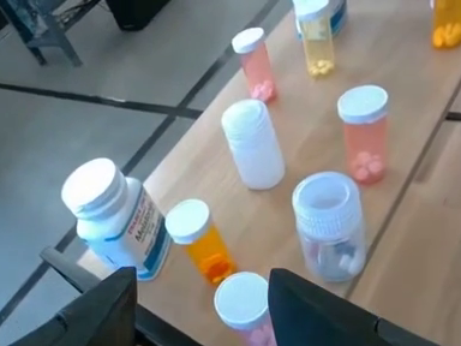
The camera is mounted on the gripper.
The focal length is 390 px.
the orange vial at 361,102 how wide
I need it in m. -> I'd estimate 0.023 meters.
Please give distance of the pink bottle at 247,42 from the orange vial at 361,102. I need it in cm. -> My estimate is 13.1 centimeters.
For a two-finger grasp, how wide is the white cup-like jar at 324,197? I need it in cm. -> Around 3.4 centimeters across.
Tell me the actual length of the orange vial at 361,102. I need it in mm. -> Roughly 64 millimeters at its longest.
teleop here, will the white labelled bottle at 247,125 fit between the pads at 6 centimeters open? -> Yes.
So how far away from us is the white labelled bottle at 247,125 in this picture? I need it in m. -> Maybe 0.254 meters.
